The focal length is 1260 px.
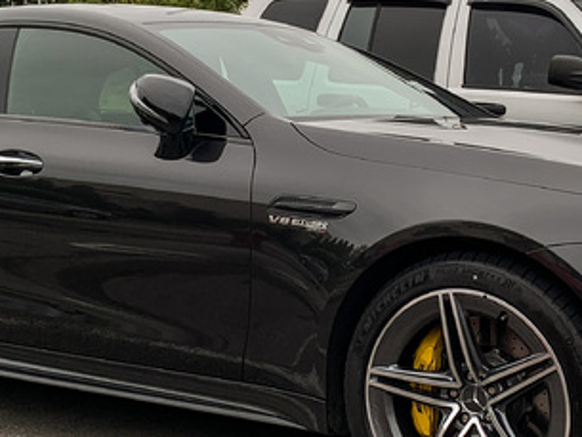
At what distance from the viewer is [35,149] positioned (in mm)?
4268

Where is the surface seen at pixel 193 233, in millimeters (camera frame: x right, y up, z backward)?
(-297, -47, -3851)

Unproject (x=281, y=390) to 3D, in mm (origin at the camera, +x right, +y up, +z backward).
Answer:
(-29, -512, -3757)

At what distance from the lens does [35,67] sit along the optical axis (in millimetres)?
4519

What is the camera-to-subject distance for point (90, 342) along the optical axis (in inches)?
162

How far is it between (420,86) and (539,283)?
178cm

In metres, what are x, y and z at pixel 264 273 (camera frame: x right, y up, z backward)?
(-0.08, -0.16, -3.73)

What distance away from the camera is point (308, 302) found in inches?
144

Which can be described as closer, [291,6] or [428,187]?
[428,187]

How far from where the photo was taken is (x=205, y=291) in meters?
3.84

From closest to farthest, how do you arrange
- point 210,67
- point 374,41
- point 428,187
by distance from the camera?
point 428,187
point 210,67
point 374,41

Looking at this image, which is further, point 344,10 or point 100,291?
point 344,10

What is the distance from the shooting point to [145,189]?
3.96 metres

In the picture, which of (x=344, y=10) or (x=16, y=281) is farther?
(x=344, y=10)

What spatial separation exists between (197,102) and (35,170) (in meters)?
0.63

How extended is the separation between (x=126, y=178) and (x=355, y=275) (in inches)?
35.0

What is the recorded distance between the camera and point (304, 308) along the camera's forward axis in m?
3.66

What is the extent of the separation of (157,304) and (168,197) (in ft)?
1.11

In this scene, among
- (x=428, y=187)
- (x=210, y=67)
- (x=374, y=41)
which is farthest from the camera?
(x=374, y=41)

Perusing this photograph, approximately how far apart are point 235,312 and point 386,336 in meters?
0.52

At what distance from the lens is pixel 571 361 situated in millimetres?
3212

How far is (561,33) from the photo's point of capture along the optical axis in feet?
24.1

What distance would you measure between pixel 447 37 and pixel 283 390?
14.0 ft
